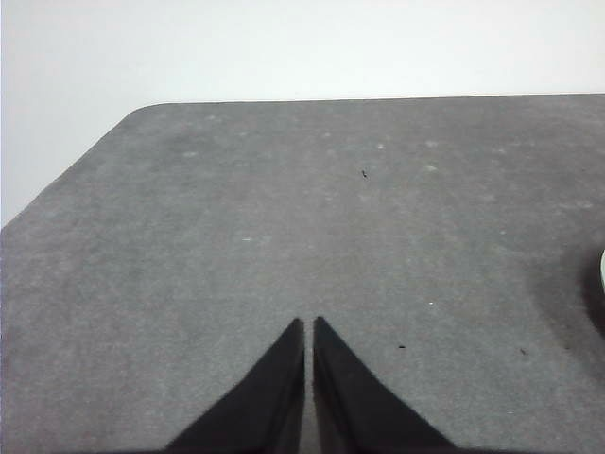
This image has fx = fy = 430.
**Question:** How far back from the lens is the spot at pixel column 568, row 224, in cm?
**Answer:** 37.7

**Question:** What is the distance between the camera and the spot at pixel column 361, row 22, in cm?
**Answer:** 63.6

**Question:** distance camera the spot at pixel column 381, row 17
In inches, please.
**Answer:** 24.9

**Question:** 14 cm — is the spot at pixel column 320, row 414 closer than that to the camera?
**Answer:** Yes

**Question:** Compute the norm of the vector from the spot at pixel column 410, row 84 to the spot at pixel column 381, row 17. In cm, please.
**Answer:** 11.1

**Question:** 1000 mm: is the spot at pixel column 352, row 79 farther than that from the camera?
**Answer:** No

